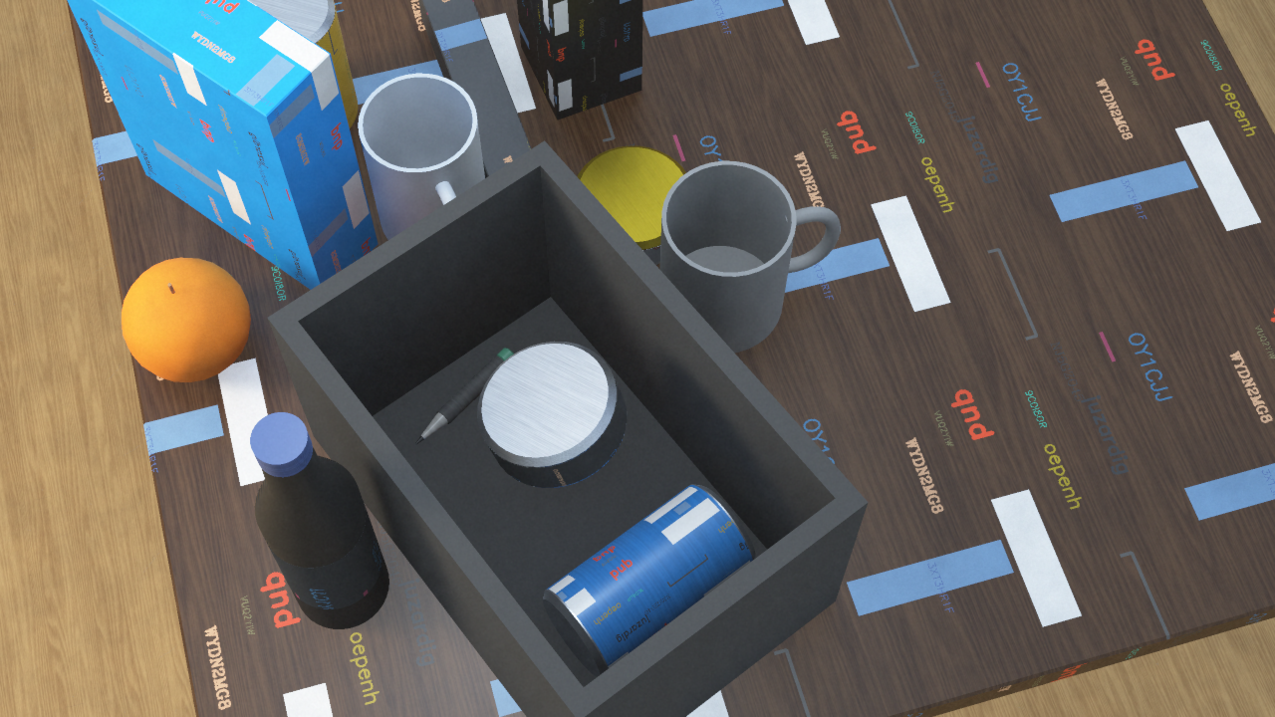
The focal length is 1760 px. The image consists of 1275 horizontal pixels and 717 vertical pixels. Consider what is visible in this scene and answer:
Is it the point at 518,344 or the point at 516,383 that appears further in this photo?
the point at 518,344

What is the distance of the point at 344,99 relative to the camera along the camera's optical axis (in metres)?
1.246

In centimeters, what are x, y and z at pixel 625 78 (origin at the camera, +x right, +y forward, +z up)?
(-0.9, 127.5, 20.3)

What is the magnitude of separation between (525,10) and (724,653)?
49.3 cm

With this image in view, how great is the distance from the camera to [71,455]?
7.106 ft

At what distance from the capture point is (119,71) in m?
1.124

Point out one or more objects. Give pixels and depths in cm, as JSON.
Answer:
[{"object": "can", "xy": [552, 414], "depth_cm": 102.6}, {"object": "marker", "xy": [464, 395], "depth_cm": 117.1}]

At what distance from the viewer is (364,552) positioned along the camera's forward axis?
1.037 meters

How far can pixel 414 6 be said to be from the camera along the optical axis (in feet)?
4.369

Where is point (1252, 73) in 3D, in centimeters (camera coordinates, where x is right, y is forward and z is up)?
(84.9, 243.1, 39.4)

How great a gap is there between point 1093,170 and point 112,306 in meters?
1.410

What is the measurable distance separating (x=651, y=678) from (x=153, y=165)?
0.543m

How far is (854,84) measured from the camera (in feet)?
4.273

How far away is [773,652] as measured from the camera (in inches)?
43.64

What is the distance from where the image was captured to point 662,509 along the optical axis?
1.091 m

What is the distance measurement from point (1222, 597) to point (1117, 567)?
6.8 centimetres

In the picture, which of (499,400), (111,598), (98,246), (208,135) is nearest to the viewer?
(499,400)

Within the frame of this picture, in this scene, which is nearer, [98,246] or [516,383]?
[516,383]
